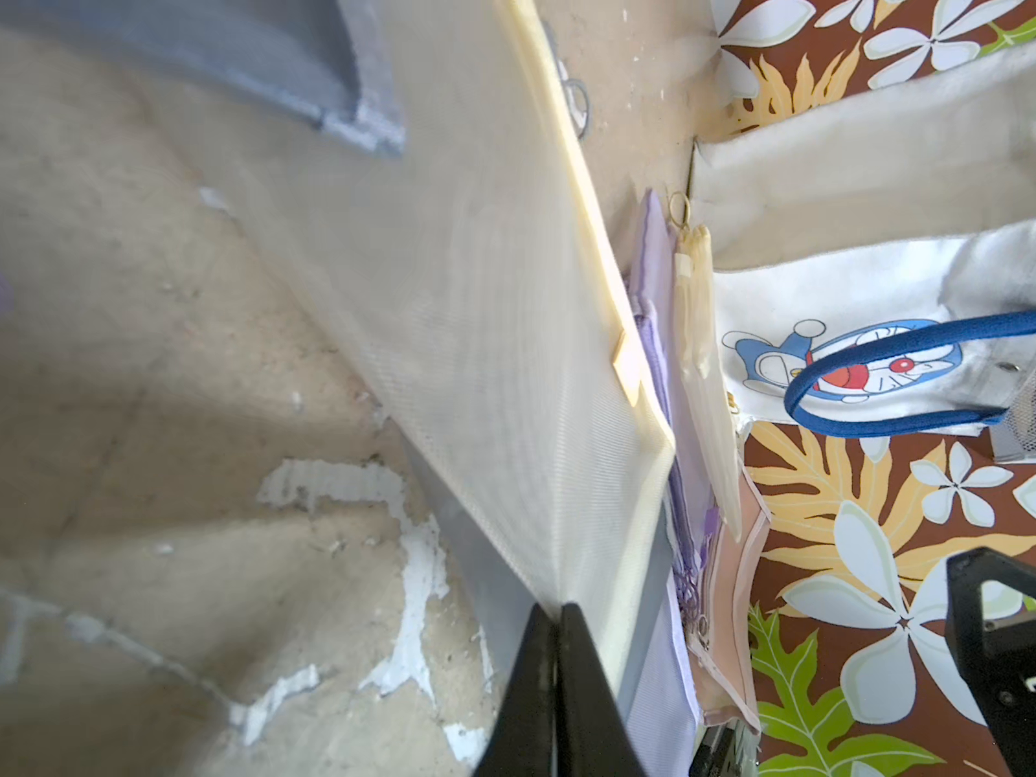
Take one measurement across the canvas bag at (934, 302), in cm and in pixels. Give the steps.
True size ≈ 28.9 cm
Edge pixels: (868, 92), (973, 423)
Size in the image = √((973 − 868)² + (423 − 92)²) = 347 px
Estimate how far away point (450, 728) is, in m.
0.125
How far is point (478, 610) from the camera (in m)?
0.134
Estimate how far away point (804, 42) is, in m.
0.549
